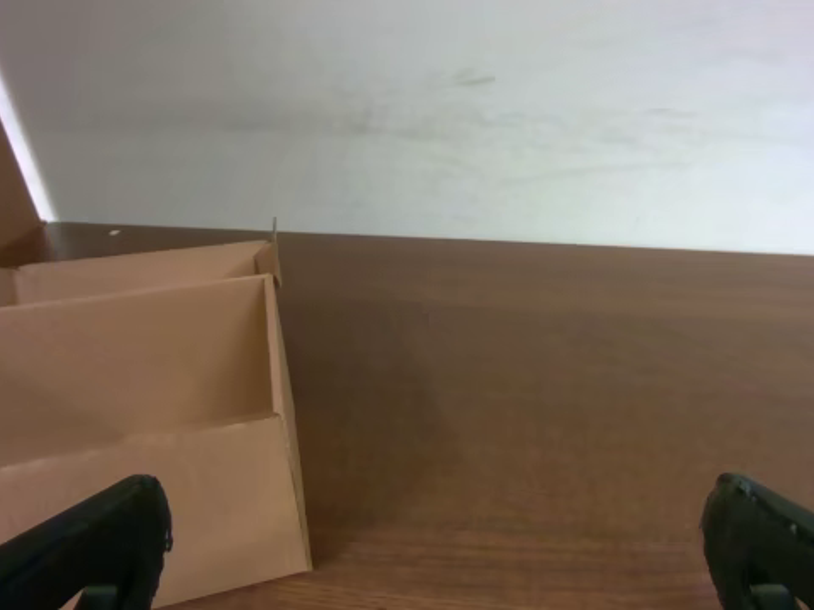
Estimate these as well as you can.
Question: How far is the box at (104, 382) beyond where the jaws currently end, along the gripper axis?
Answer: 0.205m.

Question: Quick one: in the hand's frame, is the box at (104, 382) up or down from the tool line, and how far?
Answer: The gripper should go 0.114m down.

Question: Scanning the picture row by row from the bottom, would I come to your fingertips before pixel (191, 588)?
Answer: No.

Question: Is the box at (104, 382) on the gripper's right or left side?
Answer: Left for the box at (104, 382).

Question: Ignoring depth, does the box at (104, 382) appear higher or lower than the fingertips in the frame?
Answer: The box at (104, 382) is higher in the frame.

